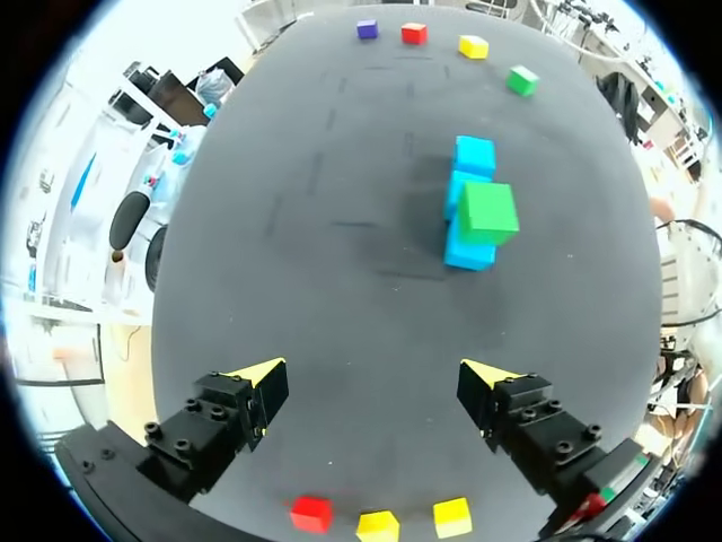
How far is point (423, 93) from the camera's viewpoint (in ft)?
0.671

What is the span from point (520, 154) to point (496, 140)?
28 millimetres

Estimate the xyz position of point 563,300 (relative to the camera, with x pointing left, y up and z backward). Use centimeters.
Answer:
(-16.4, -2.1, -15.5)

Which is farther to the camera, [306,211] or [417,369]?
[306,211]

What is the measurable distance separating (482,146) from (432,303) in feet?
0.432

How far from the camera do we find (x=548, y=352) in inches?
5.92

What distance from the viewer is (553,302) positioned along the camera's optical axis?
15.6 centimetres

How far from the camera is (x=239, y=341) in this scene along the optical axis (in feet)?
0.610

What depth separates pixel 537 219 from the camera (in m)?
0.168

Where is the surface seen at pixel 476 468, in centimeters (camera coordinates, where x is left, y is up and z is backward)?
(-9.2, -16.8, -14.2)

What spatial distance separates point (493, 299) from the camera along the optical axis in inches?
6.49

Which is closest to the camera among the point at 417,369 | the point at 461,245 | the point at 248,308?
the point at 461,245

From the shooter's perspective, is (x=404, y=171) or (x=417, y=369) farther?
(x=404, y=171)

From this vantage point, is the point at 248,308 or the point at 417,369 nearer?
the point at 417,369

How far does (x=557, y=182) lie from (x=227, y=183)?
35.2cm

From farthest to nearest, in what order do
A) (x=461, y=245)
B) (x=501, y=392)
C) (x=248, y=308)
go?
(x=248, y=308) → (x=461, y=245) → (x=501, y=392)

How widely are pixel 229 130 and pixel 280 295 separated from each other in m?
0.250

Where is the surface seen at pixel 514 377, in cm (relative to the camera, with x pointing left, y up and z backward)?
(-5.4, -3.9, -7.2)

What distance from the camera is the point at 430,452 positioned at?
0.151 m

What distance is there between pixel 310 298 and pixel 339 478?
168mm

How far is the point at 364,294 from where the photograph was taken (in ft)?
0.586

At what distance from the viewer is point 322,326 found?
0.586 ft

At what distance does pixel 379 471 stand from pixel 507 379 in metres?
0.158
